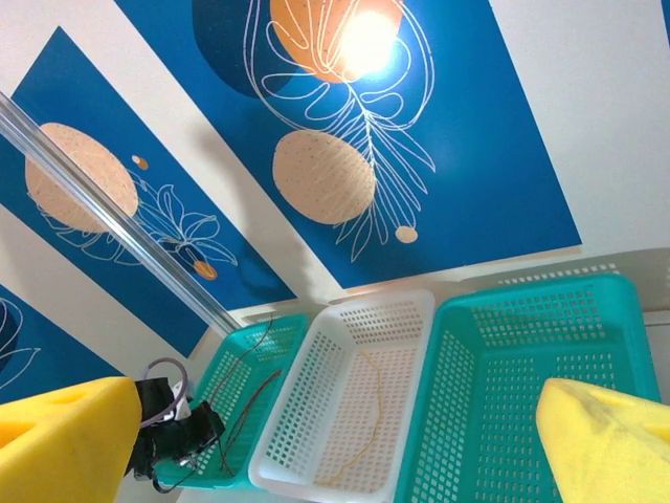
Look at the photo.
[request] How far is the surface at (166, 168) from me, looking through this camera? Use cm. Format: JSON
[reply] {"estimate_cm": 74.5}
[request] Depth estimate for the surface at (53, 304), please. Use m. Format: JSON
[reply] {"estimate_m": 0.780}
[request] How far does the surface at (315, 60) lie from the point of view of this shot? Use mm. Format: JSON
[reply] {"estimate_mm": 506}
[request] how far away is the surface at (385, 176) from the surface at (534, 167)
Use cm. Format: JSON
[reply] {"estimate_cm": 19.3}
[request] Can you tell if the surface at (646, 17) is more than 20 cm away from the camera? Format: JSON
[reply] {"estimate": true}
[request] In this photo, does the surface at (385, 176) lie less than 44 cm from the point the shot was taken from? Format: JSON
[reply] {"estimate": false}
